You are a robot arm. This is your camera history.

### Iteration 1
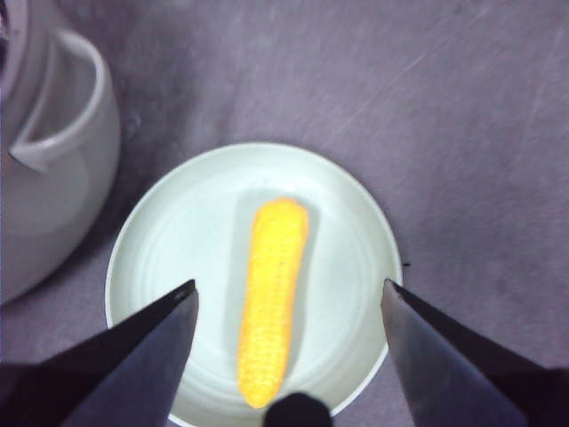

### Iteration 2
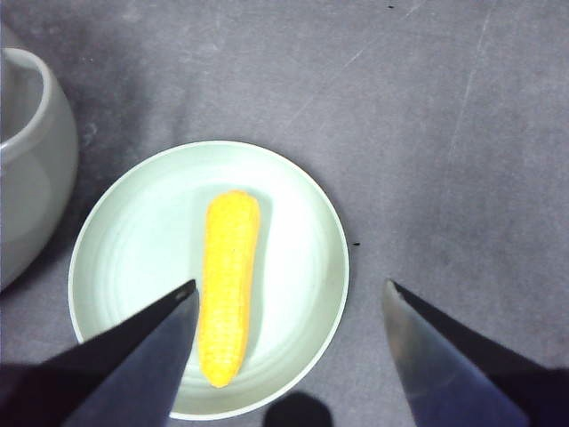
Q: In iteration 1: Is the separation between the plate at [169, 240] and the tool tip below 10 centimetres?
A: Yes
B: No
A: B
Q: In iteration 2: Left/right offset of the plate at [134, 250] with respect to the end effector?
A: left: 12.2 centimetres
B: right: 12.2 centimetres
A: A
